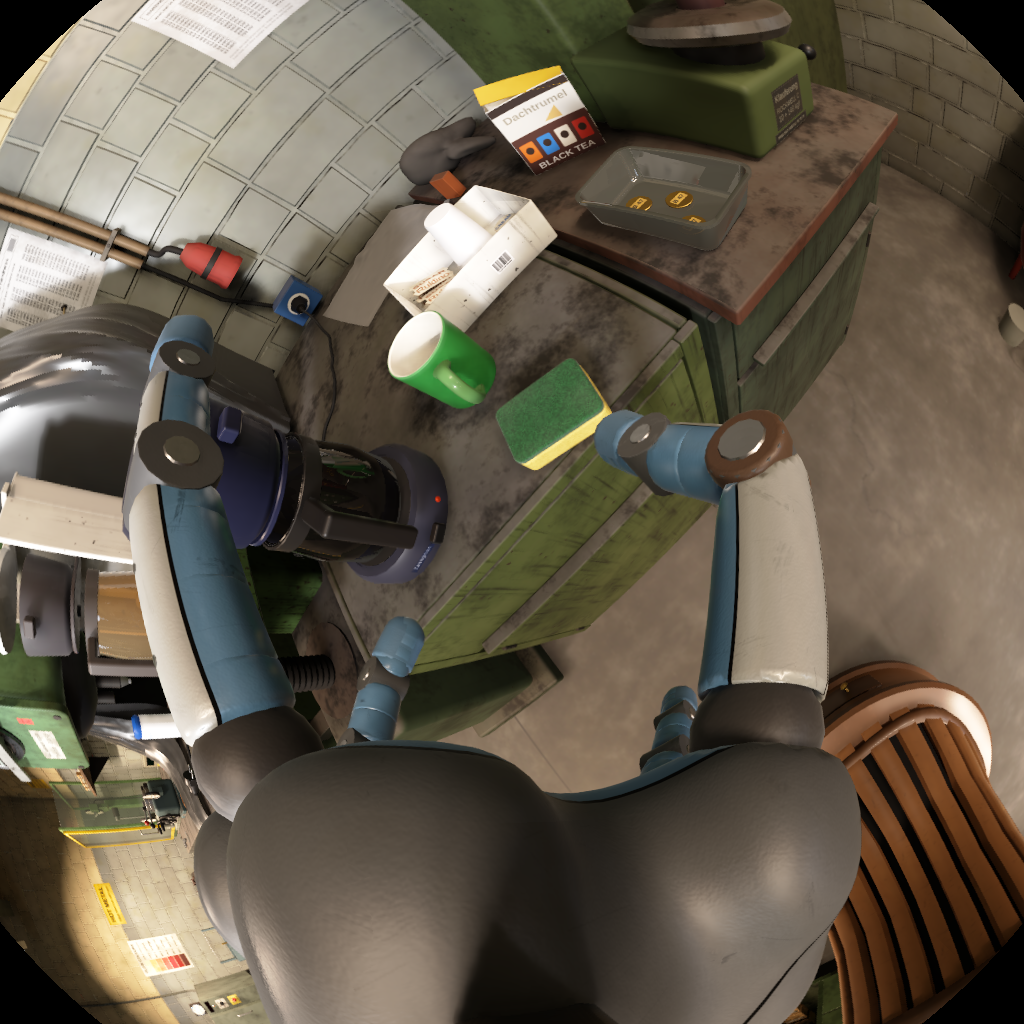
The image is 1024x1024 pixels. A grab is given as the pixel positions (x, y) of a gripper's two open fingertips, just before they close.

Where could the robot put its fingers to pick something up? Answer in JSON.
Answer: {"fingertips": [[426, 397], [458, 320]]}

